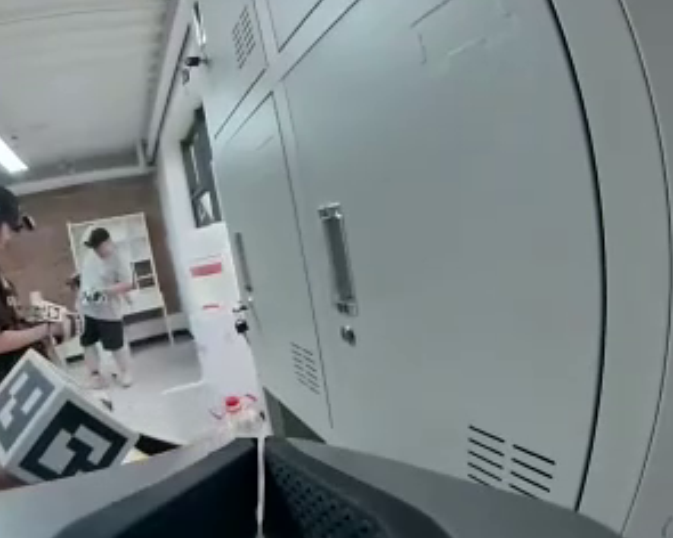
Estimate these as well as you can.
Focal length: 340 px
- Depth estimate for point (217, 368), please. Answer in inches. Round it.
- The depth is 68 in.
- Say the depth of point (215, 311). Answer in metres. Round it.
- 1.78 m, roughly.
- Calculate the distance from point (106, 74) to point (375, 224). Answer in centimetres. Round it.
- I'd say 324 cm.
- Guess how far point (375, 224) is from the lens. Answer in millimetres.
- Maybe 277 mm.
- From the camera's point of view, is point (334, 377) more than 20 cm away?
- Yes.
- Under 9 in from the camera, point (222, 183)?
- No.
